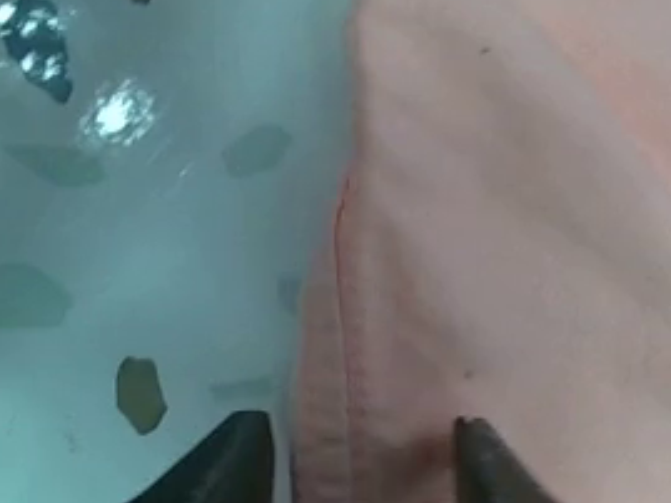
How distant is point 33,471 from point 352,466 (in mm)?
54

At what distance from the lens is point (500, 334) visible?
0.520ft

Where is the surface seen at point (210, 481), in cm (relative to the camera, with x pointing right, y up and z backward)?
(-1.4, -2.7, -11.4)

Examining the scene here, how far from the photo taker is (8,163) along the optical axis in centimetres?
15.4

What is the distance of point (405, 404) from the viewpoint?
161 millimetres

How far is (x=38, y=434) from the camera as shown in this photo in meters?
0.17

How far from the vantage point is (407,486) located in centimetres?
16.5

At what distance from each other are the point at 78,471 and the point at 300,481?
38 millimetres

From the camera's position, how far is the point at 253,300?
6.25 inches

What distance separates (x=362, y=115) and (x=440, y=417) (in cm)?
5.2

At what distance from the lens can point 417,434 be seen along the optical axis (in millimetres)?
163

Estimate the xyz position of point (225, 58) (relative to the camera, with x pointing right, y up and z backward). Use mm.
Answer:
(-16, 29, -148)

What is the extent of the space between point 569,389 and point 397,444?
0.03m

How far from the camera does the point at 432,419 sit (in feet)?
0.53

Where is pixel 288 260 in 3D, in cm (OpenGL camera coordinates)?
(-0.7, -0.1, -15.7)

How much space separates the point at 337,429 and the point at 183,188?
0.05 metres

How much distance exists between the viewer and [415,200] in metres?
0.15
